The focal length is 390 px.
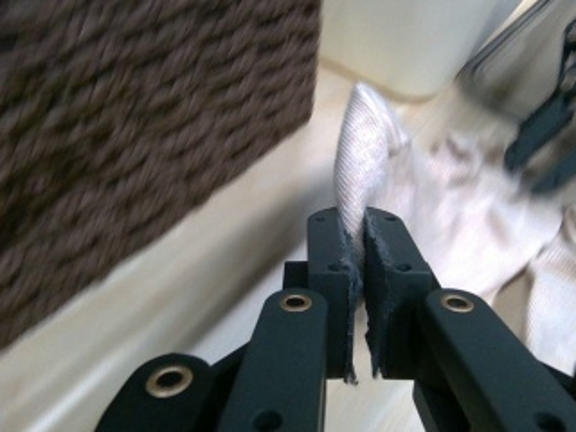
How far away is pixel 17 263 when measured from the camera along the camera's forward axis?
0.13 meters

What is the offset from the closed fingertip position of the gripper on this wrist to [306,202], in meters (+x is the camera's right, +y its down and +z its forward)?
(-0.009, -0.014, 0.078)

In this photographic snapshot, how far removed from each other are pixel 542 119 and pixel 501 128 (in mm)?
49

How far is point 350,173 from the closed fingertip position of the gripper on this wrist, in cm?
2.0

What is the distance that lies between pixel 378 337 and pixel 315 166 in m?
0.14

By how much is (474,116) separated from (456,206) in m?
0.08

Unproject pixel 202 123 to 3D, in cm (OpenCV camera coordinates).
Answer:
(-3.4, -3.7, 15.8)

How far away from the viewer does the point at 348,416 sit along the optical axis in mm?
138

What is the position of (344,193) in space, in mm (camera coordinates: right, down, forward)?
(16, -6, 111)

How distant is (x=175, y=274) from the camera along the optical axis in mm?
168

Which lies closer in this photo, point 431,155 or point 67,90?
point 67,90

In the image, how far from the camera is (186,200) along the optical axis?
0.577 feet

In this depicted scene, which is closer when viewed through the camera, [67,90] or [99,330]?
[67,90]

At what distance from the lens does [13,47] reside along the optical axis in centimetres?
9.3

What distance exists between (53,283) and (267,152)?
0.11 m

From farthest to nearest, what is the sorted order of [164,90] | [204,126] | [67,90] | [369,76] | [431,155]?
[369,76], [431,155], [204,126], [164,90], [67,90]

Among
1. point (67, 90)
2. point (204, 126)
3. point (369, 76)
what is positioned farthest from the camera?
point (369, 76)

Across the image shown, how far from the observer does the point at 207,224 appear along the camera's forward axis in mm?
182

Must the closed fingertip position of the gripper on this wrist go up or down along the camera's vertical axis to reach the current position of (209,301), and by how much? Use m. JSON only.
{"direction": "down", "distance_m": 0.027}

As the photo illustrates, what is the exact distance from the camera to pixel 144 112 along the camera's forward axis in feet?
0.44

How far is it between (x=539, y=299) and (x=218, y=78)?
160 mm

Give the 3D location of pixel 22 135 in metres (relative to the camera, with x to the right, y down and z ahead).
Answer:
(-0.070, -0.021, 0.108)

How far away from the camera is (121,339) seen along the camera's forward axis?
152 mm

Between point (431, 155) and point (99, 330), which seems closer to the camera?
point (99, 330)

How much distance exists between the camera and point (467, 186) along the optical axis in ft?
0.63

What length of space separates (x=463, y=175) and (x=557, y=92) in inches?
2.22

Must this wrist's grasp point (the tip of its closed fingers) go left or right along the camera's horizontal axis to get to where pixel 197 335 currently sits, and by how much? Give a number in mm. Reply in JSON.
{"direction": "left", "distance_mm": 53}
